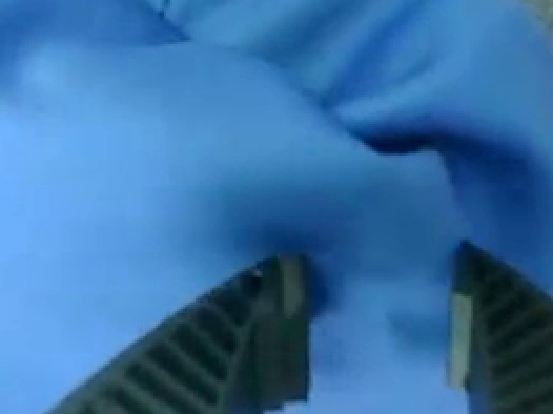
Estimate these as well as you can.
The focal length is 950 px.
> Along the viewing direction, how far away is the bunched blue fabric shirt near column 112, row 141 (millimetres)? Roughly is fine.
121 millimeters
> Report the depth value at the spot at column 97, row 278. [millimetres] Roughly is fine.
126 millimeters
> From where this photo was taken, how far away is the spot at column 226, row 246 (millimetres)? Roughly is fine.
122 millimeters
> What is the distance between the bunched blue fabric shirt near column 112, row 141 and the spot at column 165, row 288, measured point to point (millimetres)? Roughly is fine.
20 millimeters
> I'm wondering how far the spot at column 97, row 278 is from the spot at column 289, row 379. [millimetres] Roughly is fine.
28 millimeters
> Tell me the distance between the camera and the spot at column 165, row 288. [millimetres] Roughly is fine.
124 millimeters
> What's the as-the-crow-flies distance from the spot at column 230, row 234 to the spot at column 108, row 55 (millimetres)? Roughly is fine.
29 millimeters
